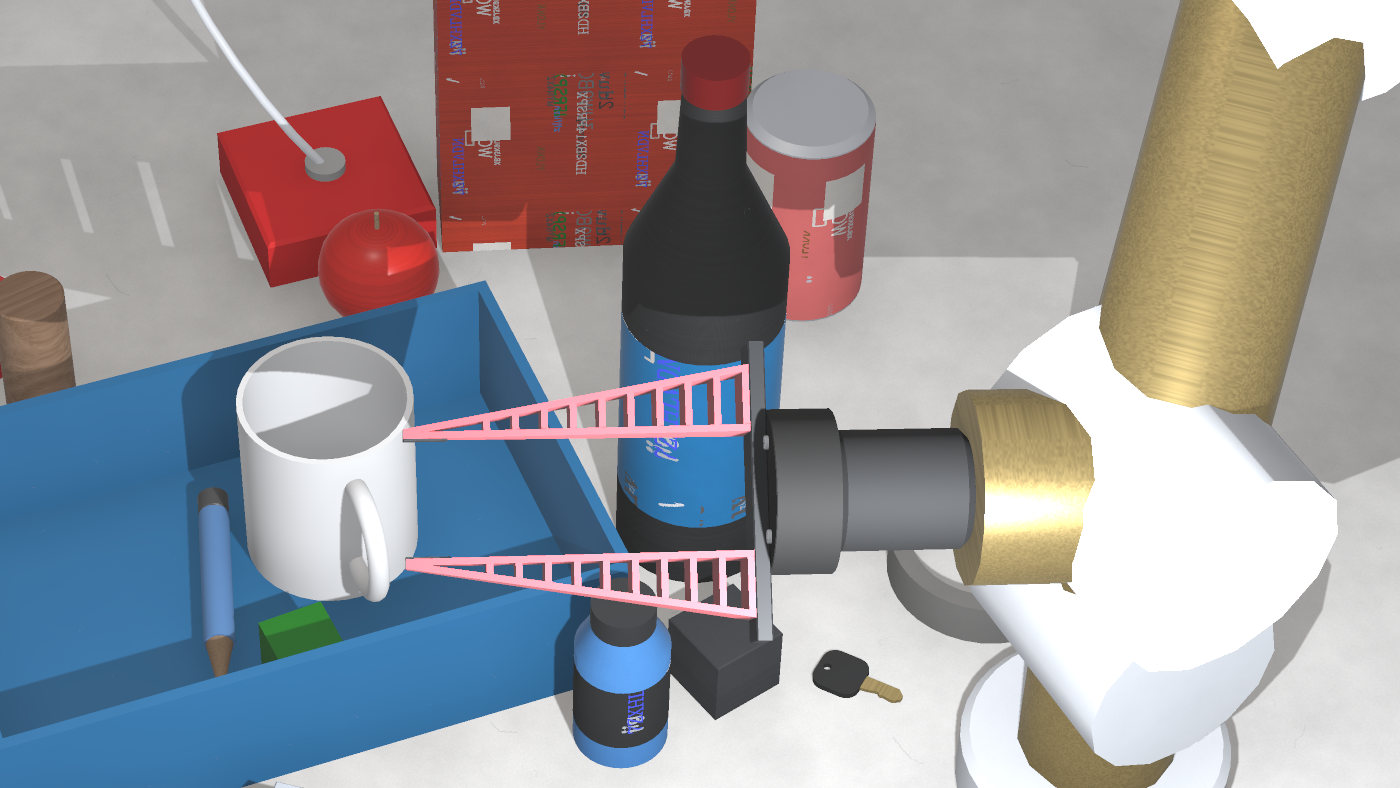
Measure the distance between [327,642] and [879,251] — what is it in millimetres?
407

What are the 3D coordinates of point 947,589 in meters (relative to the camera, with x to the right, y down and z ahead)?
(0.117, 0.093, 1.759)

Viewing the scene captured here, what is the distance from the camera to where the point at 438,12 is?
1822mm

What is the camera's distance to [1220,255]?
1.33 metres

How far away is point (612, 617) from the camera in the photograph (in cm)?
165.2

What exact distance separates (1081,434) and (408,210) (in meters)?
0.66

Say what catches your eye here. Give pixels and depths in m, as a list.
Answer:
- marker [216, 578]: 1.756 m
- bottle [698, 316]: 1.658 m

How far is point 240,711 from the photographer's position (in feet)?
5.43

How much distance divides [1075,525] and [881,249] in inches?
25.19

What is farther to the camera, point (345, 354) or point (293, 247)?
point (293, 247)

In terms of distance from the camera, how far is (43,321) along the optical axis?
70.11 inches

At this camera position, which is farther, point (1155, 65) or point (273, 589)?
point (1155, 65)

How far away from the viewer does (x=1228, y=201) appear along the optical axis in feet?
4.36

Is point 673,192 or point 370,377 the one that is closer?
point 673,192

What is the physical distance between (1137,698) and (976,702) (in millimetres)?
134

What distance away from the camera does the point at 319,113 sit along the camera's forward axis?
196.5cm

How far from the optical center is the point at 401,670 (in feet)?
5.51

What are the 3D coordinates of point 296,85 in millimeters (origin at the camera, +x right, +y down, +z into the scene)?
(-221, -169, 2028)
